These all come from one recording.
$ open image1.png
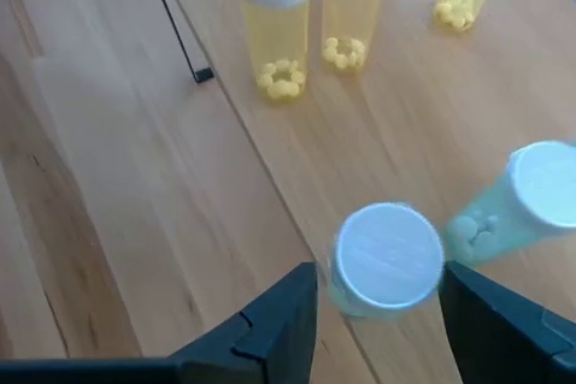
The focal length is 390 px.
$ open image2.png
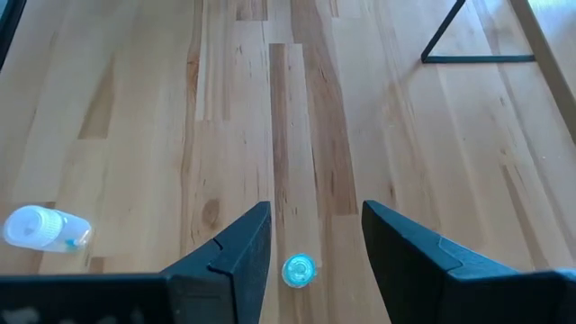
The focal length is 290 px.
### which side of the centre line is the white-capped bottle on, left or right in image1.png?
right

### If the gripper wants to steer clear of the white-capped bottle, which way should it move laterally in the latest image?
right

